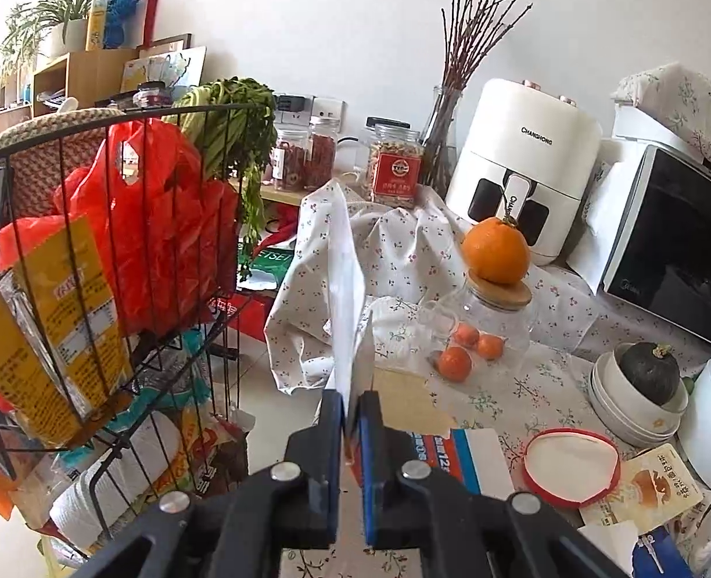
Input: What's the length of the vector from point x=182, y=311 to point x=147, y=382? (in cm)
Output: 7.1 centimeters
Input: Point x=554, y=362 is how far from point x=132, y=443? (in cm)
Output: 54.4 centimeters
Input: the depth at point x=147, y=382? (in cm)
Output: 24.9 centimeters
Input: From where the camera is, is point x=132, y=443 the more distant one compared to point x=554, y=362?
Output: no
